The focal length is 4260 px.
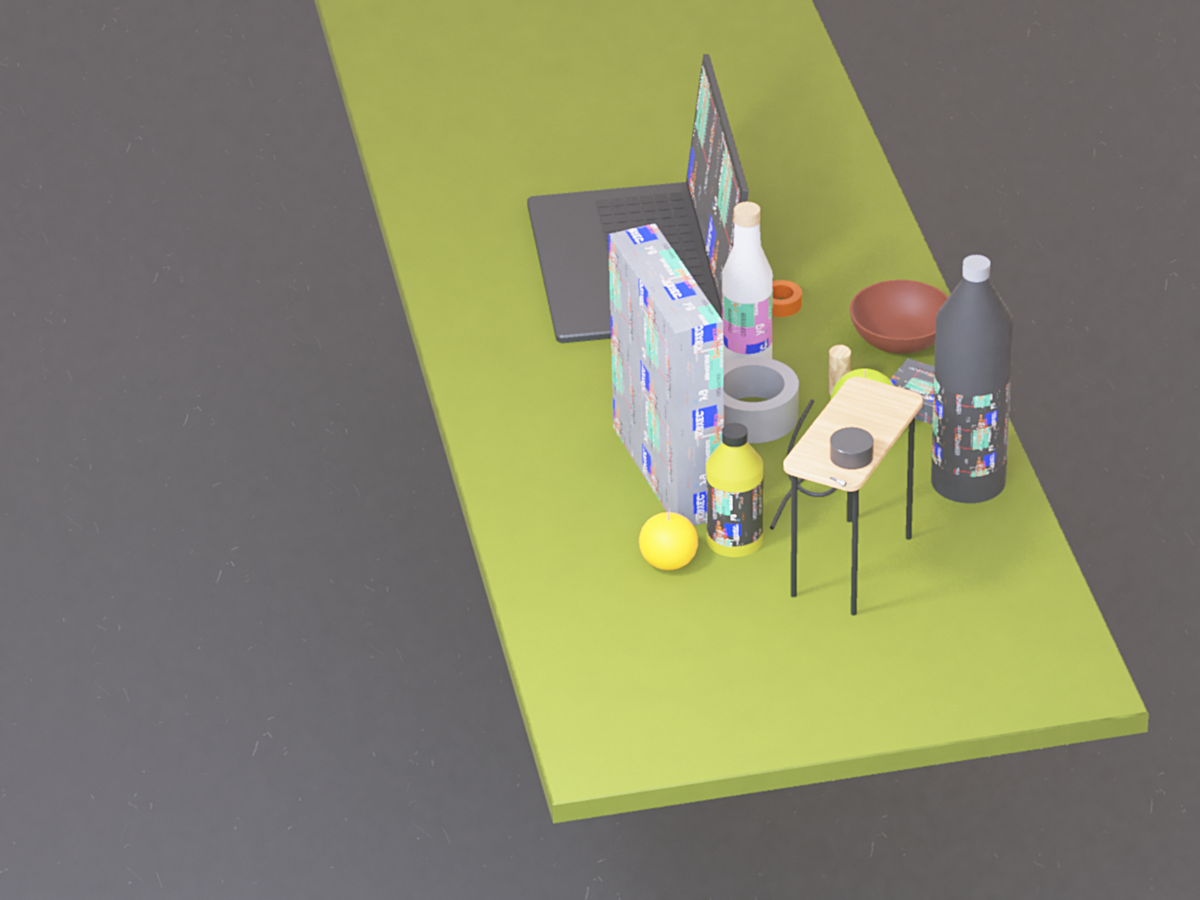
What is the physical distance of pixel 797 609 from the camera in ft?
15.822

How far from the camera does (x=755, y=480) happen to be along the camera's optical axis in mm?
4846

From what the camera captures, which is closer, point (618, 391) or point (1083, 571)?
point (618, 391)

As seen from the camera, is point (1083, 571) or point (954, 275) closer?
point (1083, 571)

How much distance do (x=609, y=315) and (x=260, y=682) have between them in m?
0.956

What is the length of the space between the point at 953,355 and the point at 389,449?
1665 mm

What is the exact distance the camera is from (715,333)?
188.76 inches

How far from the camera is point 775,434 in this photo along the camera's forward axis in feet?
16.642

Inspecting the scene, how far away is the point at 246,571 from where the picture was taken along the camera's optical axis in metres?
6.127

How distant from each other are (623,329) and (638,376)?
59 millimetres

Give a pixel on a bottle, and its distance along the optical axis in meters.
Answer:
(747, 291), 5.092 meters

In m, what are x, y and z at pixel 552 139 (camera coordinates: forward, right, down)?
(5.609, -0.063, -0.409)

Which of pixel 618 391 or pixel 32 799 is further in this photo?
pixel 32 799

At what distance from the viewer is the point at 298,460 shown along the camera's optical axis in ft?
20.781

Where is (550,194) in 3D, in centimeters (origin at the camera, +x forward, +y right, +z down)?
(548.4, -6.4, -32.9)

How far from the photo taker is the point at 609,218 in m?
5.435

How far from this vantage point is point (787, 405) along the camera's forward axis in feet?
16.603

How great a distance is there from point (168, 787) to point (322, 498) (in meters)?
0.655
